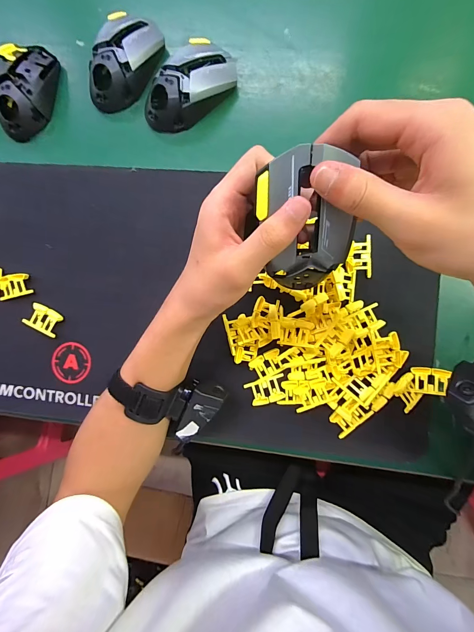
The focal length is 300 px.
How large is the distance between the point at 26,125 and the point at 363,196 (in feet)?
1.398

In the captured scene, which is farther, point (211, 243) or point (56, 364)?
point (56, 364)

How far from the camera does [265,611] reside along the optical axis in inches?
9.63

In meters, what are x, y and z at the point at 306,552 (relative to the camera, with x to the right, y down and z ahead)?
(0.088, 0.299, 0.374)

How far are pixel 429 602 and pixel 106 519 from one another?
30.5 cm

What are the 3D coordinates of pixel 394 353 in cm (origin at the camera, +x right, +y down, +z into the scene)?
(15.9, 3.8, 29.8)

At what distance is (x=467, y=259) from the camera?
6.02 inches

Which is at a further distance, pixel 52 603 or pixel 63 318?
pixel 63 318

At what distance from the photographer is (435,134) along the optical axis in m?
0.143

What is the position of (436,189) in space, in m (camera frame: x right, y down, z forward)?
(0.100, -0.063, 0.148)

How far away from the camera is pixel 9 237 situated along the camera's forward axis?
1.191 feet

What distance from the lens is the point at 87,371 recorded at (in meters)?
0.348

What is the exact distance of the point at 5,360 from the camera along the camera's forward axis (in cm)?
36.1

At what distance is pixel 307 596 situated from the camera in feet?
0.906

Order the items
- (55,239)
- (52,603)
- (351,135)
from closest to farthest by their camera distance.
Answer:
(351,135), (52,603), (55,239)

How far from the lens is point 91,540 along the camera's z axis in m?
0.248

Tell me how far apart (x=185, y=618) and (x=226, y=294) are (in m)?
0.270

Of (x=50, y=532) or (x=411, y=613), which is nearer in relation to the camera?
(x=50, y=532)

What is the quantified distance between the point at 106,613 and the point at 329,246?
307 millimetres

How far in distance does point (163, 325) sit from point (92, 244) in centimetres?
18.6

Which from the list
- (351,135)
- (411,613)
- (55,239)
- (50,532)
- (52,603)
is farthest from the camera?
(55,239)

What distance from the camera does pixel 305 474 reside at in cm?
46.5

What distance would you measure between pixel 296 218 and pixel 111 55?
0.341 m
